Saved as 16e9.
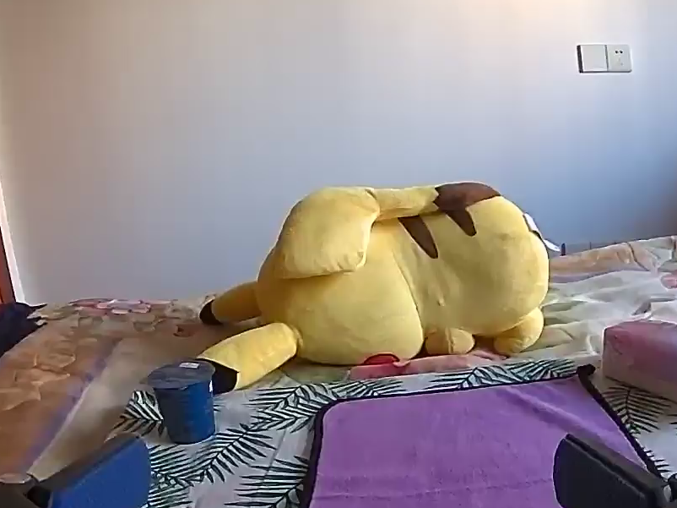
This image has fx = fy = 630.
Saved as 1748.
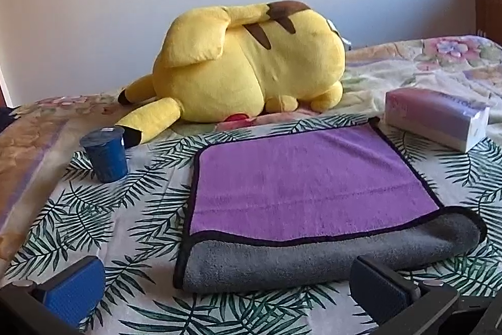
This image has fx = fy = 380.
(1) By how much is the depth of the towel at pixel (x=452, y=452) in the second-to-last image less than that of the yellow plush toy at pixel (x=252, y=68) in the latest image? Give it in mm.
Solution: 171 mm
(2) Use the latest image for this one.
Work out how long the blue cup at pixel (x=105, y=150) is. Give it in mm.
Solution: 81 mm
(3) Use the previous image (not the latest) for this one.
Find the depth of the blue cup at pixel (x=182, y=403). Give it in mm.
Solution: 582 mm
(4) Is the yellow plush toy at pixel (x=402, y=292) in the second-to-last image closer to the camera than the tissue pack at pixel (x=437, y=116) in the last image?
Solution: No
